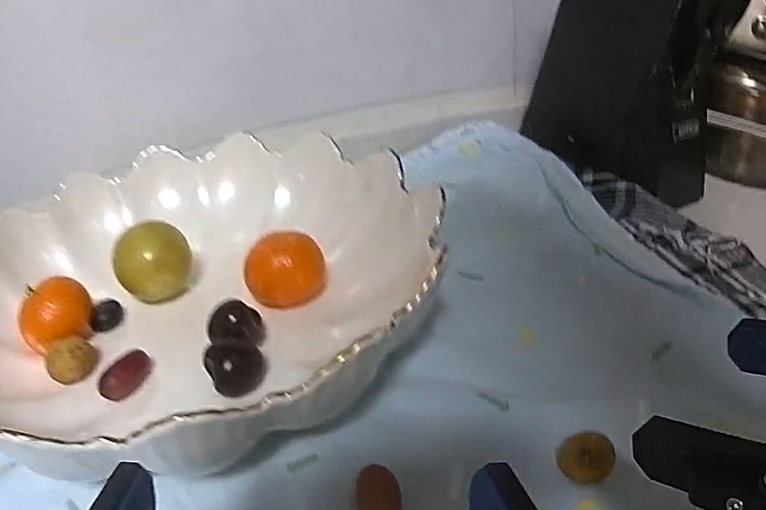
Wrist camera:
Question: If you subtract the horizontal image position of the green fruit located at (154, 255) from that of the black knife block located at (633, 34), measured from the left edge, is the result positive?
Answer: Yes.

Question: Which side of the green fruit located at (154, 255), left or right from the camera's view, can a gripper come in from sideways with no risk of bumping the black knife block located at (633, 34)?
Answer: Left.

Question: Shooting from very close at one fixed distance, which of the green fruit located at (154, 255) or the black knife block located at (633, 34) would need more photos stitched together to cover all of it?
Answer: The black knife block.

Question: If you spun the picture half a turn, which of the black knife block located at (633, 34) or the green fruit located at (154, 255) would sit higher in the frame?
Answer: The green fruit.

